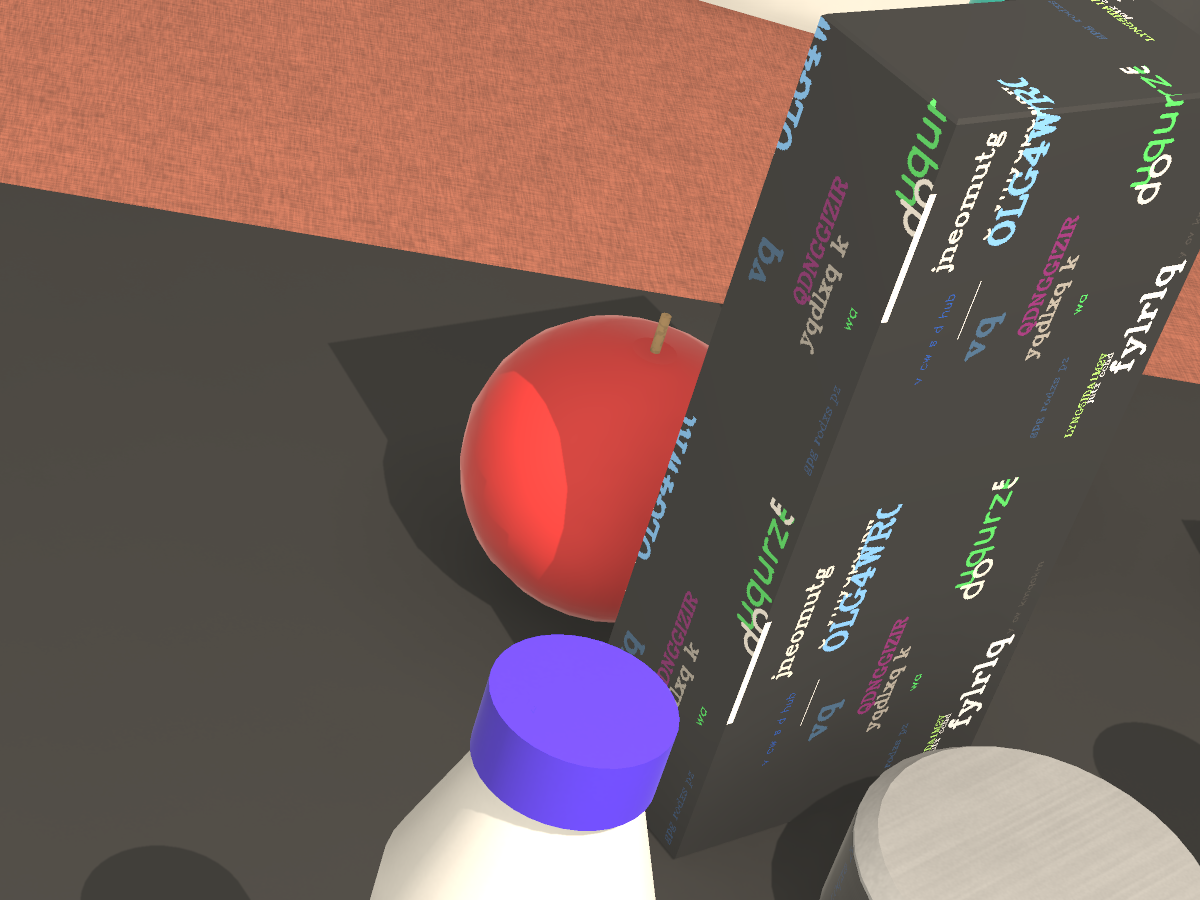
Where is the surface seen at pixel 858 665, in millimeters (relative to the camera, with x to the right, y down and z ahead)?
(57, 48, 550)

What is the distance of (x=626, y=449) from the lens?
0.575 m

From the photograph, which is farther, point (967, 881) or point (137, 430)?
point (137, 430)

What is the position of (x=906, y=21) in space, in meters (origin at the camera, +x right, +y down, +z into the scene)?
(0.059, -0.083, 0.482)

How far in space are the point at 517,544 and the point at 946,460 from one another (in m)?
0.116

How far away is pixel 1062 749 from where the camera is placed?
62.6cm

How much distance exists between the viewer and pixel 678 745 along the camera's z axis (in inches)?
21.60

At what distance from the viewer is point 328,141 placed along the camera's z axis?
2.572m

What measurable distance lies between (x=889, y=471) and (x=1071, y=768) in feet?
0.324

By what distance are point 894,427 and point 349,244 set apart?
0.274 metres

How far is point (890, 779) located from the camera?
1.789 ft

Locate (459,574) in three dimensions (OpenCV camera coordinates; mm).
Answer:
(-35, 31, 621)

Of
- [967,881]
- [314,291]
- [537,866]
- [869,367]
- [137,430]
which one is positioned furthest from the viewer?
[314,291]

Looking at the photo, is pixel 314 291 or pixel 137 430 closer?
pixel 137 430

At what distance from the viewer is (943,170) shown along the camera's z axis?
45.7 centimetres

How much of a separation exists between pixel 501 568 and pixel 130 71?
6.817 feet

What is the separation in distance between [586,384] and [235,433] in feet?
0.364

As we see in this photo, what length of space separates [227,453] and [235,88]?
80.03 inches

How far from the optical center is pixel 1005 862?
0.531 meters

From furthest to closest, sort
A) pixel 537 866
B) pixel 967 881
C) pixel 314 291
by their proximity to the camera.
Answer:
pixel 314 291, pixel 967 881, pixel 537 866

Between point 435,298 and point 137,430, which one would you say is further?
point 435,298

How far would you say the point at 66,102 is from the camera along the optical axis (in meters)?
2.499

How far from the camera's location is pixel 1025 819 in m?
0.545
